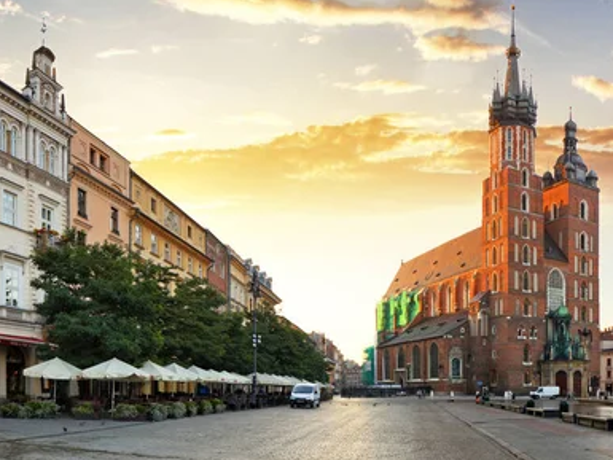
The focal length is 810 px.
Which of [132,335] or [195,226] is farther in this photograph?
[195,226]

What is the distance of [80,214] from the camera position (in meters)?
49.3

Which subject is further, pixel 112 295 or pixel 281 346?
pixel 281 346

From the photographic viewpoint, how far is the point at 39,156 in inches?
1745

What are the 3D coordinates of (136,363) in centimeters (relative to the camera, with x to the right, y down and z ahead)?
(-757, 595, 3626)

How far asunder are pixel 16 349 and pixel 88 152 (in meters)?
15.1

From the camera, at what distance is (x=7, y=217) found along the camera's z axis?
41.3 meters

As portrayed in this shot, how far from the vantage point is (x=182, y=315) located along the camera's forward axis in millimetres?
45847

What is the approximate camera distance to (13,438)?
2225cm

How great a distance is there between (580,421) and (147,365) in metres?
19.2

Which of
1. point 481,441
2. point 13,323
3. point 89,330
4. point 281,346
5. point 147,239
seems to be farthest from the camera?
point 281,346

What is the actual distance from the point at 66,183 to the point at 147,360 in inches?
543

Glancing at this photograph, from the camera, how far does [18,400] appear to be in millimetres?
35106

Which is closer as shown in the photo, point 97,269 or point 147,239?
point 97,269

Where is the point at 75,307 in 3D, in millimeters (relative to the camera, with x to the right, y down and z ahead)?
(-10115, 3424, 35815)

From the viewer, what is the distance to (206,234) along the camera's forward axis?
7975 cm

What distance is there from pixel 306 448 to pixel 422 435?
730 centimetres

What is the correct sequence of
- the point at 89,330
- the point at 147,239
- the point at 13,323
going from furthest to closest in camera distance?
1. the point at 147,239
2. the point at 13,323
3. the point at 89,330

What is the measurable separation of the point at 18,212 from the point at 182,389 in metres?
30.1

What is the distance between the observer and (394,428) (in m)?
30.9

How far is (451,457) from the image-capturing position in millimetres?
19127

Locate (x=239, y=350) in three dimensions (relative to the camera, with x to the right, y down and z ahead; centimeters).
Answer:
(-491, 891, 5974)

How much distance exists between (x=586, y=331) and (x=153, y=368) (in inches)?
2114
